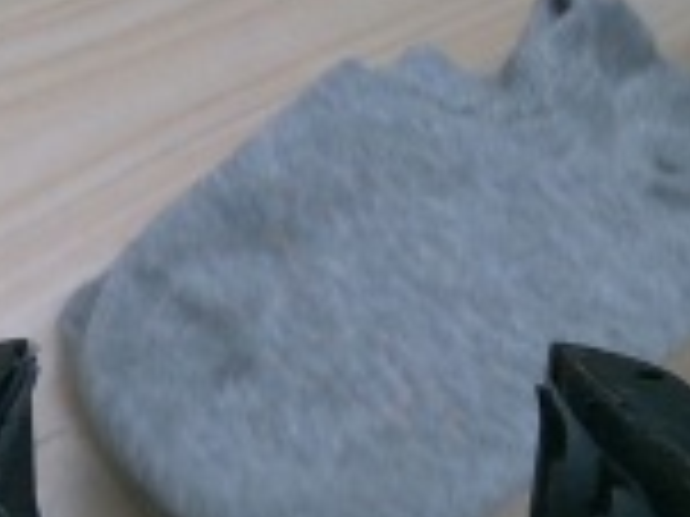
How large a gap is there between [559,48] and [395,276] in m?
0.083

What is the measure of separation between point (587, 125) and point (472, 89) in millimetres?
26

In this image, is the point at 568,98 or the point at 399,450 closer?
the point at 399,450

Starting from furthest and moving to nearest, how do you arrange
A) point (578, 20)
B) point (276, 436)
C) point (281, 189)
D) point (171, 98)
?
point (578, 20), point (171, 98), point (281, 189), point (276, 436)

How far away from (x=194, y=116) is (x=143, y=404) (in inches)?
3.00

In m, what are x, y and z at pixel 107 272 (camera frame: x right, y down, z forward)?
(-0.043, 0.002, 0.177)

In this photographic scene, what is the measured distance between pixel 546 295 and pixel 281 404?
0.059 metres

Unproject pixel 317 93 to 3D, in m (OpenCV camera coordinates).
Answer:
(-0.006, -0.034, 0.212)

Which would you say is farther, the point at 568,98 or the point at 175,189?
the point at 568,98

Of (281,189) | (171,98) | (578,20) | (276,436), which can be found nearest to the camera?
(276,436)

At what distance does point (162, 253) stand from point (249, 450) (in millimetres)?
40

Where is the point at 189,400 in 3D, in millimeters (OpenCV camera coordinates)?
(-26, 24, 162)

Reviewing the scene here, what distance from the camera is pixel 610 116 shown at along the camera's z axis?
0.765 ft

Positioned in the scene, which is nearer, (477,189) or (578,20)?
(477,189)

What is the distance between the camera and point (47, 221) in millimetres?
185

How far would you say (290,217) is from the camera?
0.188 meters

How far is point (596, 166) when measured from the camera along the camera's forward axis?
22.2 centimetres

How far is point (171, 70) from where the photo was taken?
8.67 inches

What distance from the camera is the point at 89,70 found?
214mm

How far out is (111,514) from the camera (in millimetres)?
151

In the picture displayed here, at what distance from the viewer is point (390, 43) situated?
0.245 meters

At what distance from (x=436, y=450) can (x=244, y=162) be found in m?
0.067

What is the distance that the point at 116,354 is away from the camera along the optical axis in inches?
6.42
